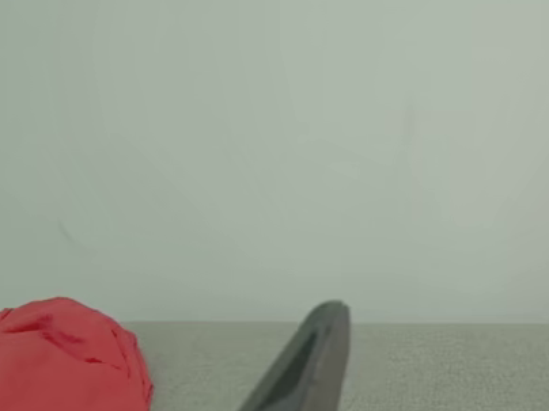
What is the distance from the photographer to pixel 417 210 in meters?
0.63

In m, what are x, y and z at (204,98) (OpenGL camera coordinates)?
(-0.057, 0.095, -0.656)

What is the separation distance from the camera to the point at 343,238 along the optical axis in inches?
25.84

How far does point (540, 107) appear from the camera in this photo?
587 millimetres

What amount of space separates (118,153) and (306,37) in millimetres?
207

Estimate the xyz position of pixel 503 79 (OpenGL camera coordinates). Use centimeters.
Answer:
(20.4, 11.8, -59.0)

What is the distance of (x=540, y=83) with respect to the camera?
58.2cm

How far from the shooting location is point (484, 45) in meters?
0.59

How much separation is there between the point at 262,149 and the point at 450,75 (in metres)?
0.19

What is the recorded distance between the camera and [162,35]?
65.1cm

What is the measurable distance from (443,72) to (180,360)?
336 millimetres

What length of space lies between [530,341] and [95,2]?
0.47m

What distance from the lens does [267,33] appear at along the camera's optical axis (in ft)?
2.06

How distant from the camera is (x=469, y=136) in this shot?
1.993 feet

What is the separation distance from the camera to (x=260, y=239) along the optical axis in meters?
0.68

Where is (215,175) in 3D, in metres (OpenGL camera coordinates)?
(-0.050, 0.027, -0.670)

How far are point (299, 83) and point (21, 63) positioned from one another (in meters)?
0.24

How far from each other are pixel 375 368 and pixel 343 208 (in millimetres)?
246
